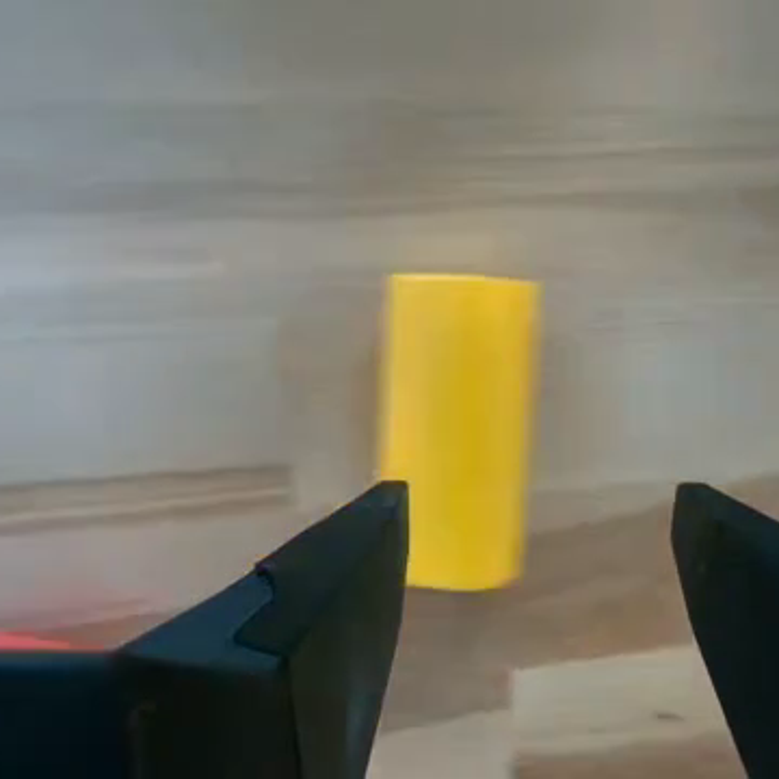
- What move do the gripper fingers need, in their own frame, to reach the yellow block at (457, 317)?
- 16 millimeters to the left, 24 millimeters up and 32 millimeters forward, gripper frame.
